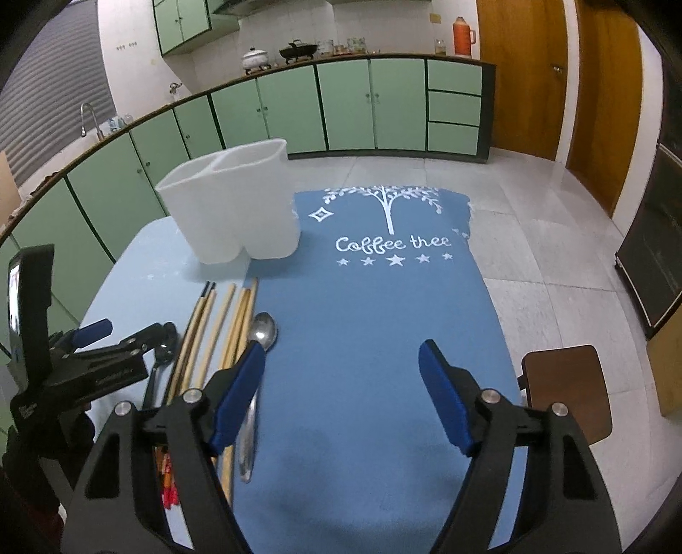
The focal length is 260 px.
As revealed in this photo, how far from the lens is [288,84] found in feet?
4.750

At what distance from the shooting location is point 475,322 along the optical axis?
21.5 cm

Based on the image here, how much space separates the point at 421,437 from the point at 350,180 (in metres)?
1.542

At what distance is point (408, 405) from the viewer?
17.5 centimetres

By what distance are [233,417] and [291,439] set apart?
0.121 meters

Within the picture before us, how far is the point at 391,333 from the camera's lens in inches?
8.67

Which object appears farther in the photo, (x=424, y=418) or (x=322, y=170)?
(x=322, y=170)

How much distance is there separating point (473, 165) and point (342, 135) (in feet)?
3.193

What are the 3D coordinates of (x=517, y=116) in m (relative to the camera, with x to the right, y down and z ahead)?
(1.552, -1.432, 1.568)

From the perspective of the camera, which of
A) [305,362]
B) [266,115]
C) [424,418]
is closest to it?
[424,418]

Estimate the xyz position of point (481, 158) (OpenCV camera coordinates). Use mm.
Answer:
(1006, -870, 1544)

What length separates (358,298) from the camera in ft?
0.819

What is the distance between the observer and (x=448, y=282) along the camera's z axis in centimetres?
25.0

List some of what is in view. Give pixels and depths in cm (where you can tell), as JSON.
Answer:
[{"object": "darker mat", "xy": [384, 298], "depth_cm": 24.6}, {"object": "dark cabinet", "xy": [652, 264]}, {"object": "metal spoon", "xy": [263, 330], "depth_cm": 22.1}, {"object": "black spoon", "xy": [164, 345], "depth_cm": 21.1}, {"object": "brown stool", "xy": [563, 384]}]

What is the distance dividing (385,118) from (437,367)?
1.854 meters

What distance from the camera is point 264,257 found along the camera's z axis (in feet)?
0.989

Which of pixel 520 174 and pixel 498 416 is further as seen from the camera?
pixel 520 174

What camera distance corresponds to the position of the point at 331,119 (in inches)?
63.80
